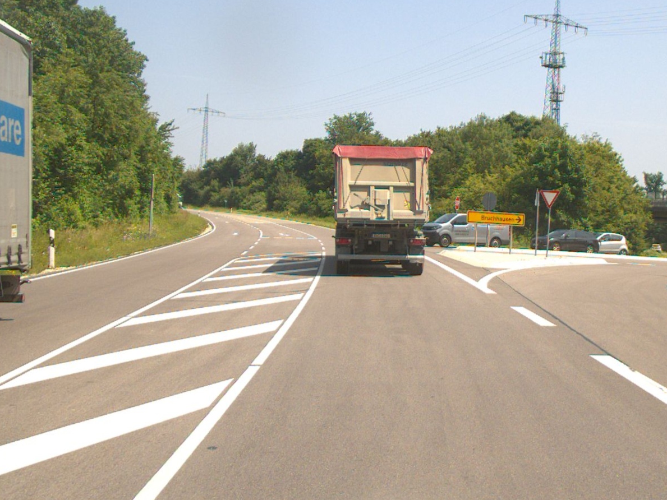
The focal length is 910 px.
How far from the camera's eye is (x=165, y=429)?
22.7 ft

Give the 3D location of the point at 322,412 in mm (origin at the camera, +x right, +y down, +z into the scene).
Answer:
(-79, 1211, 7169)

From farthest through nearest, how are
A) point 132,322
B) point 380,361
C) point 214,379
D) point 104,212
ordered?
1. point 104,212
2. point 132,322
3. point 380,361
4. point 214,379

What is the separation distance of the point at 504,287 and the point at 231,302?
7356 mm

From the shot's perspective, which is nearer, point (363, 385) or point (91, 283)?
point (363, 385)

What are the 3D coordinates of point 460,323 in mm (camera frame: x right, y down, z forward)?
(1947, 1068, 13801)

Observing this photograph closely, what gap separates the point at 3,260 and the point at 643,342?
847 cm

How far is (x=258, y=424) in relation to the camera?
680 cm

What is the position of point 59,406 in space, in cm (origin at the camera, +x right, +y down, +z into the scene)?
(-216, 118, 744)

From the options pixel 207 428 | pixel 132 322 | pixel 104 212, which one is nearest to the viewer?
pixel 207 428

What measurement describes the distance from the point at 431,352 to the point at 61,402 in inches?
169

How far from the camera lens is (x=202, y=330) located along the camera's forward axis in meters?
12.2

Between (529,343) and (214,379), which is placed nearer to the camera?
(214,379)

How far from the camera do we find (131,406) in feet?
24.6

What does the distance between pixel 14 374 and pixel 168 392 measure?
1895mm

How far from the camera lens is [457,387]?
837 centimetres

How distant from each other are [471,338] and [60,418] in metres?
6.02

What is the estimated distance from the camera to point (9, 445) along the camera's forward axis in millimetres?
6183

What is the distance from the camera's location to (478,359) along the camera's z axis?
10042 mm

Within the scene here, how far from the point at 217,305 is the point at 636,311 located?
291 inches

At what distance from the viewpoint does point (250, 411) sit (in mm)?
7226

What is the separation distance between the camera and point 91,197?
49.0 m
